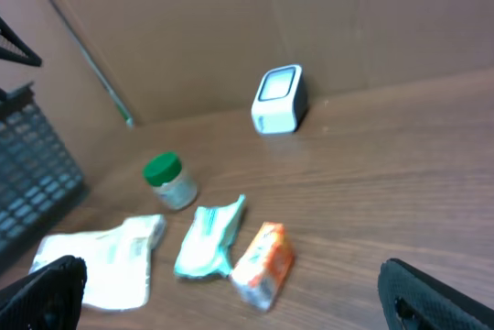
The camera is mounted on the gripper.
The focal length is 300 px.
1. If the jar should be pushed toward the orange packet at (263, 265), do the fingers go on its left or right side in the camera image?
left
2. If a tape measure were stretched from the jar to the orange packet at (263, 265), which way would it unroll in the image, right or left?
right
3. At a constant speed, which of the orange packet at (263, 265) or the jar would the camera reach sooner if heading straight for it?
the orange packet
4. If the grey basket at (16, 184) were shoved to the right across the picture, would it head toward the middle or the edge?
the middle
